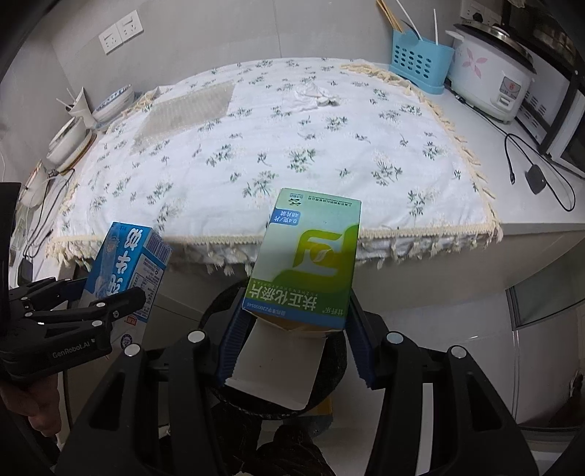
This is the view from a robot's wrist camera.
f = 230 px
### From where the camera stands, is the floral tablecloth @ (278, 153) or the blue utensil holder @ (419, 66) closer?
The floral tablecloth.

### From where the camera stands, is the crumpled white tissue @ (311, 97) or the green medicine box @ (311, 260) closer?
The green medicine box.

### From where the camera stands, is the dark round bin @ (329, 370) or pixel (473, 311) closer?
The dark round bin @ (329, 370).

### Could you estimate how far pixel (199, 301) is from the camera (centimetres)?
67.5 cm.

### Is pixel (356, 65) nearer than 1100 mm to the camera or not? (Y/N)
Y.

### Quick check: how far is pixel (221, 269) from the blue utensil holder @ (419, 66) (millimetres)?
613 mm.

